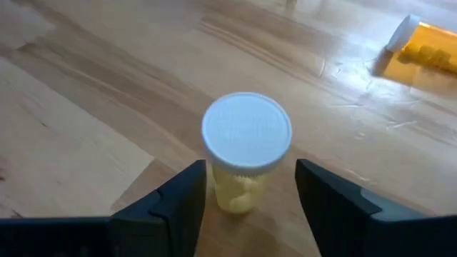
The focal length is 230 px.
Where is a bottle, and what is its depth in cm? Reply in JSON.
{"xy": [246, 127], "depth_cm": 6.6}
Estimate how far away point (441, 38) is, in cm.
16.5
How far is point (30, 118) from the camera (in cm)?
13.8
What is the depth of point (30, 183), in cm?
11.7
